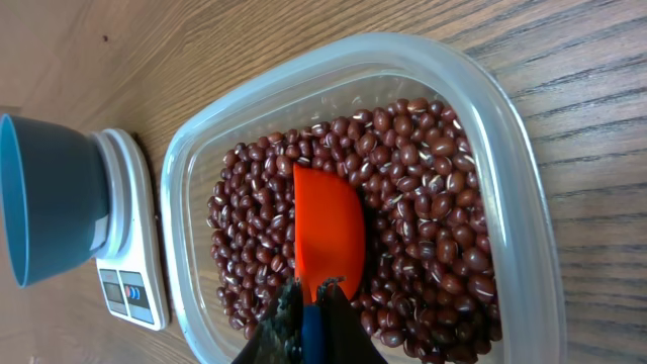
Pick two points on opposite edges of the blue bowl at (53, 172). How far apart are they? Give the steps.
Actual size ≈ 14.1 cm
Edges: (46, 122), (62, 272)
Size in the image = sqrt((62 - 46)^2 + (272 - 122)^2) = 151 px
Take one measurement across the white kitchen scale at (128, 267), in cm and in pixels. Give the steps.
Actual size ≈ 21.4 cm
Edges: (111, 130), (137, 323)
Size in the image = sqrt((137 - 111)^2 + (323 - 130)^2) = 195 px
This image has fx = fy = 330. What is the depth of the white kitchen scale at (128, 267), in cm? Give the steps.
Distance = focal length * actual size / size in the image = 330 * 21.4 / 195 = 36.2 cm
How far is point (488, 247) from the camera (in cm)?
9.9
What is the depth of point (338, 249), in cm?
11.6
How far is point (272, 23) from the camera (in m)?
0.215
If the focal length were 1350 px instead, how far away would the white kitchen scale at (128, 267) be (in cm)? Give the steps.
Distance = focal length * actual size / size in the image = 1350 * 21.4 / 195 = 148.2 cm
